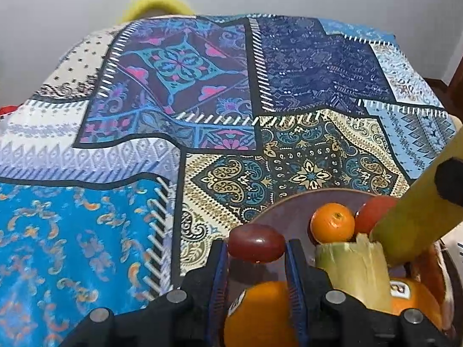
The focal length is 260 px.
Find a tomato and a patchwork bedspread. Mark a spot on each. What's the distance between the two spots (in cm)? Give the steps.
Tomato: at (256, 243), depth ≈ 11.4 cm
Patchwork bedspread: at (164, 130), depth ≈ 22.6 cm
Gap in the image plane ≈ 11.3 cm
Depth gap = 22.6 - 11.4 = 11.2 cm
Straight-line distance = sqrt(gap in the image plane^2 + depth gap^2) = sqrt(11.3^2 + 11.2^2) = 15.9 cm
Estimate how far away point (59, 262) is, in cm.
14.1
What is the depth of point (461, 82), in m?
1.464
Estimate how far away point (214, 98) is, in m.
0.288
